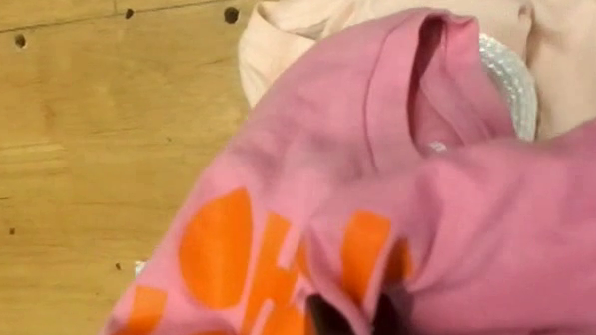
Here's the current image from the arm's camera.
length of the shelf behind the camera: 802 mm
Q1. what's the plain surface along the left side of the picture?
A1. a wooden surface with small holes

Q2. If I'm looking through this camera, how far away is the point at [575, 31] (inches)?
A2. That's 14.0 inches.

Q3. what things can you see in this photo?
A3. pink shirt with orange print, pale peach fabric, silvery-white item, wooden surface, dark gripper tips

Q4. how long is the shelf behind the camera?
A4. 802 mm

Q5. Between pixel [332, 237] and pixel [9, 225], which is at greater depth?
A5. Pixel [9, 225] is further away.

Q6. Tell me the distance from the camera to pixel [550, 49]. Measure in inches.
A6. About 14.2 inches.

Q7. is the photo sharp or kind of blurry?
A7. kind of blurry

